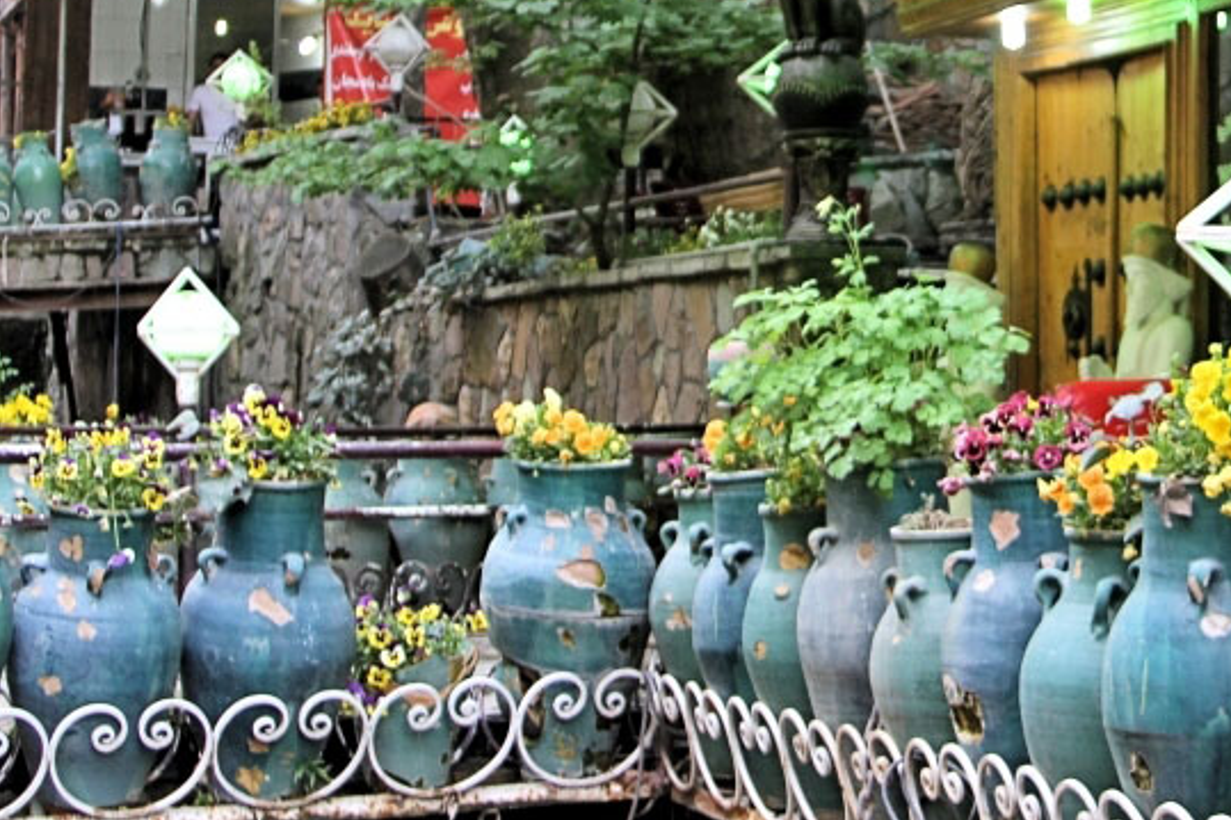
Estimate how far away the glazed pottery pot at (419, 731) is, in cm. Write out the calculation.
Endpoints: (430, 657), (419, 788)
Actual size ~ 36.4 cm
Size in pixels = sqrt((430 - 419)**2 + (788 - 657)**2) = 131 px
Focal length ~ 2830 px
Depth = focal length * actual size / size in pixels = 2830 * 36.4 / 131 = 786.4 cm
